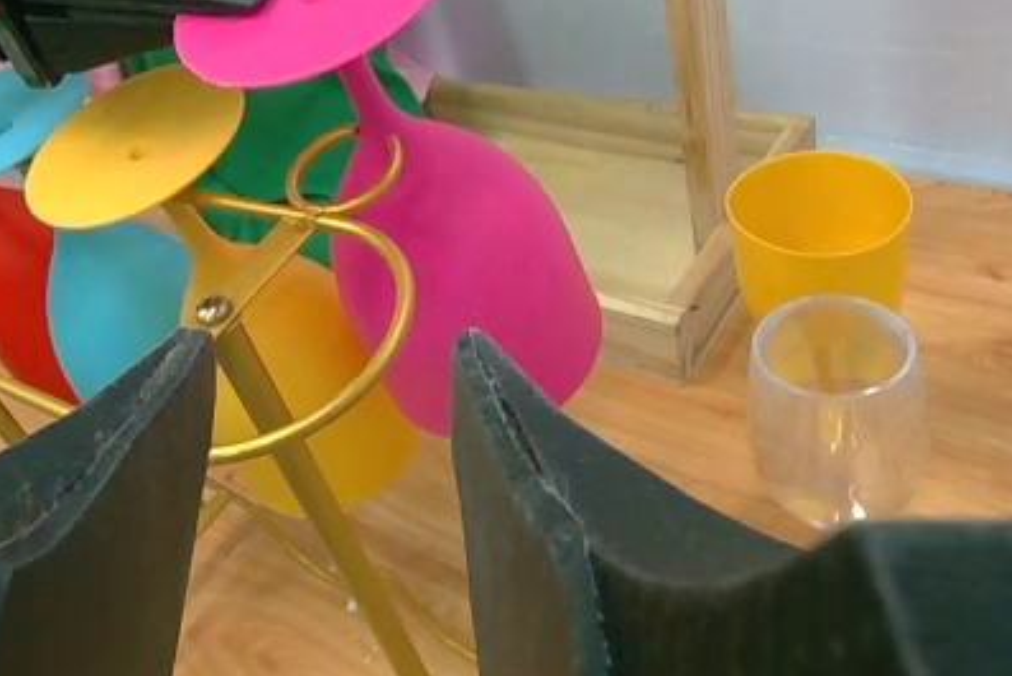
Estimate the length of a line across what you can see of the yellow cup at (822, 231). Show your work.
Real size ~ 8.2 cm
Endpoints: (733, 239), (908, 224)
Size in pixels = sqrt((908 - 733)**2 + (239 - 224)**2) = 176 px
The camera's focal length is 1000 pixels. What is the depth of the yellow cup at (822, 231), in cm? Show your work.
Distance = focal length * real size / size in pixels = 1000 * 8.2 / 176 = 46.6 cm
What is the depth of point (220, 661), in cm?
55.2
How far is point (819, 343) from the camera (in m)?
0.402
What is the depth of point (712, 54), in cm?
58.8
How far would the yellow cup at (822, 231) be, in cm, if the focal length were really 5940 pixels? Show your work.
Distance = focal length * real size / size in pixels = 5940 * 8.2 / 176 = 276.7 cm
